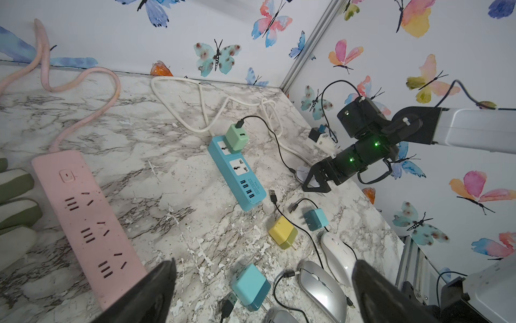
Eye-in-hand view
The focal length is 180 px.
Question: Quick one: is the blue power strip at 240,178 under 3 centimeters wide? Reply YES or NO.
Answer: NO

Question: What's the overall length of the blue power strip at 240,178 (centimeters)?
Answer: 16 centimeters

Question: Work out how far the teal charger at 250,284 is from the camera's viewpoint. Report lengths in centimeters.
Answer: 26 centimeters

Question: From this vantage point, how far off is the blue power strip at 240,178 (centimeters)?
Answer: 36 centimeters

Question: Give the 3D distance separating the blue power strip at 240,178 and the teal charger at 250,284. Report lengths in centimeters.
Answer: 17 centimeters

